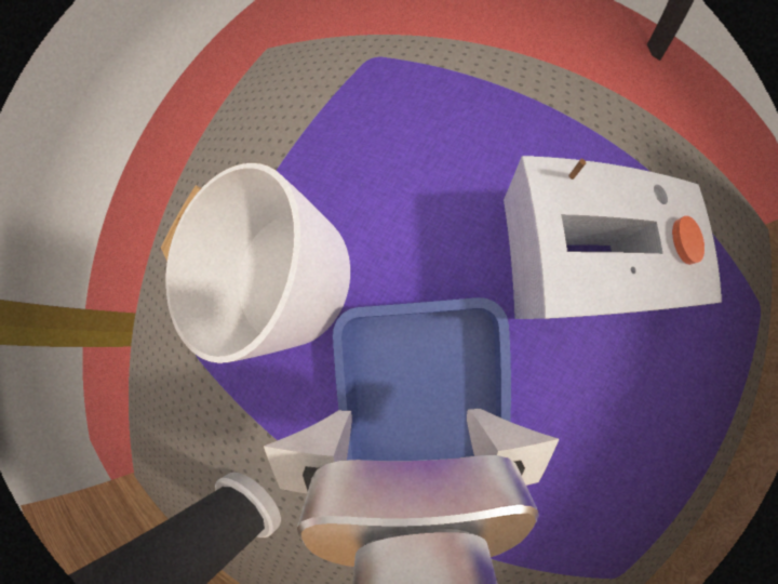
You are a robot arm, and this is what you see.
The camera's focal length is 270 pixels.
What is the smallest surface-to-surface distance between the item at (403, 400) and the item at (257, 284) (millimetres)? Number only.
10

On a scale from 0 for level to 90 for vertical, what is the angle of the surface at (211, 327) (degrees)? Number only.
87

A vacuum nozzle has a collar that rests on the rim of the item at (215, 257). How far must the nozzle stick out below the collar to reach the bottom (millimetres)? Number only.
84

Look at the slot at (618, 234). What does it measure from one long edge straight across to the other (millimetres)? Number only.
22

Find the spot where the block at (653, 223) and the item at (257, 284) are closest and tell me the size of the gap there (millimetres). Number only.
127

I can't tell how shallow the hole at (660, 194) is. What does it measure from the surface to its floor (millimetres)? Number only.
6

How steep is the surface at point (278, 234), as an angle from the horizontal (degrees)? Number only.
0

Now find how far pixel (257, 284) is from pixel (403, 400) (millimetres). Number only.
169

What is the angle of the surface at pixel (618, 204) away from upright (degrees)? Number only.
90

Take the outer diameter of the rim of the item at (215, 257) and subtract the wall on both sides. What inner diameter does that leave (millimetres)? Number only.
128

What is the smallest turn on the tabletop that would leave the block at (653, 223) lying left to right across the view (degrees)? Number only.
1

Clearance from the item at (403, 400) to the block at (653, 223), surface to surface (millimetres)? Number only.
12

